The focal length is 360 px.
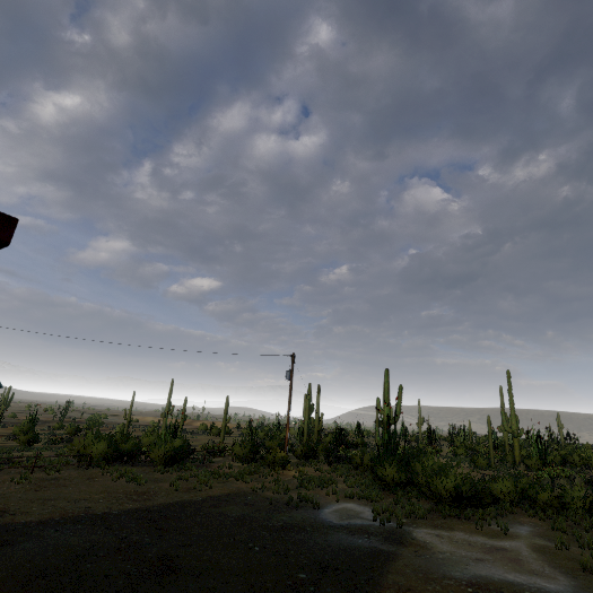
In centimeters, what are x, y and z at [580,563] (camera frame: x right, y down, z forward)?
(838, 787, 1039)

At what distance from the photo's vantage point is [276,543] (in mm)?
10991

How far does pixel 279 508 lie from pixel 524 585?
924cm

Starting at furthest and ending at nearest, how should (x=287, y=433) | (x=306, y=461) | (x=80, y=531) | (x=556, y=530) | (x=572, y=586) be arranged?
(x=306, y=461), (x=287, y=433), (x=556, y=530), (x=80, y=531), (x=572, y=586)

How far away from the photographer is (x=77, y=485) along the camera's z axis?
1731cm

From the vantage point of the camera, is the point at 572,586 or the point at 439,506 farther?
the point at 439,506

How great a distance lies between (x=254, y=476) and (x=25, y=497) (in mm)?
11836

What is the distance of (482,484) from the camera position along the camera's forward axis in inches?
705

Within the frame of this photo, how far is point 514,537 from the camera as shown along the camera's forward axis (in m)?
13.4

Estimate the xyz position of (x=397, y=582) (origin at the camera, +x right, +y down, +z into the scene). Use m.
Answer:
(2.47, 6.90, 8.83)

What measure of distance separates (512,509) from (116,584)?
1821 cm

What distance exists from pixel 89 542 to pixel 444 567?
9.48 metres

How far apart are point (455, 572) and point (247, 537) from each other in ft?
19.6

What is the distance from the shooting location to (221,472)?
70.3ft

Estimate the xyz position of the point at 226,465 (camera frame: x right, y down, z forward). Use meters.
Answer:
(-4.64, 11.67, 25.64)

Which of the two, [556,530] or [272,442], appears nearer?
[556,530]

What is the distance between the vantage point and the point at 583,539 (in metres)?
13.6

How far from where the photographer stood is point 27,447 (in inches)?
1338

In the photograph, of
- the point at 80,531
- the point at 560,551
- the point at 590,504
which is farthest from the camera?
the point at 590,504

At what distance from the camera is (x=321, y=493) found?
1939 centimetres

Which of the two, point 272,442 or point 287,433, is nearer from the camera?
point 287,433

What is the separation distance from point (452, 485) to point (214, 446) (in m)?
19.7

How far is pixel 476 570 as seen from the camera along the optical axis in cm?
987
